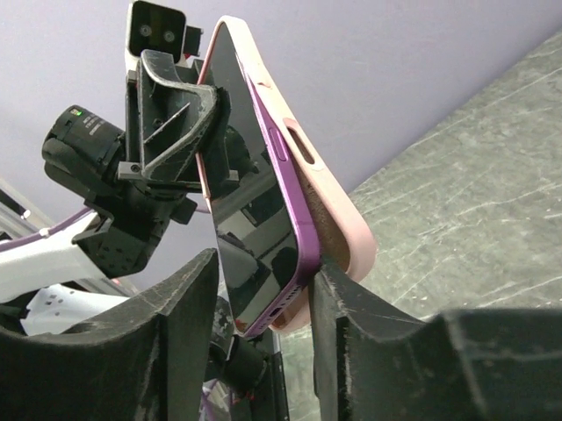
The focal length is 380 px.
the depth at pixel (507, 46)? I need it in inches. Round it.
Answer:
Around 26 inches.
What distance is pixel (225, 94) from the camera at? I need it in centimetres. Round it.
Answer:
The camera is 19 centimetres from pixel (225, 94).
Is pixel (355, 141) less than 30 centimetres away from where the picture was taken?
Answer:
No.
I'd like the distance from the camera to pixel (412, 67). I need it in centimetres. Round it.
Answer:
65 centimetres or so.
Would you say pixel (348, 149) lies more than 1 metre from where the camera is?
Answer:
No.
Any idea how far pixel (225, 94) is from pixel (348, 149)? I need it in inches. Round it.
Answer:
Straight line: 21 inches.
